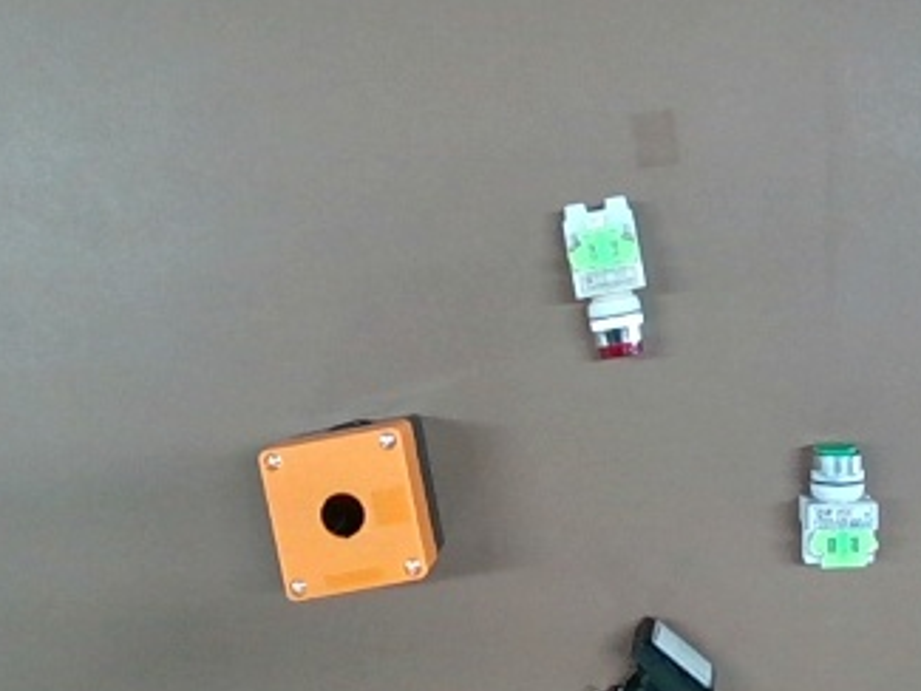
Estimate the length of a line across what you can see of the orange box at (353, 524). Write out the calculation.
True size ≈ 8.0 cm
Edge pixels: (337, 429), (365, 588)
Size in the image = sqrt((365 - 337)^2 + (588 - 429)^2) = 161 px
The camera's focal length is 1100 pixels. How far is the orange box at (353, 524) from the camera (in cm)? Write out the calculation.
Distance = focal length * true size / size in the image = 1100 * 8.0 / 161 = 54.7 cm
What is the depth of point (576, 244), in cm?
57.5
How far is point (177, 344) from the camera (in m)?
0.593
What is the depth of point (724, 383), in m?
0.598
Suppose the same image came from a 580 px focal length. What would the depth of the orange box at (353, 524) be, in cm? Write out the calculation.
Distance = focal length * true size / size in the image = 580 * 8.0 / 161 = 28.8 cm
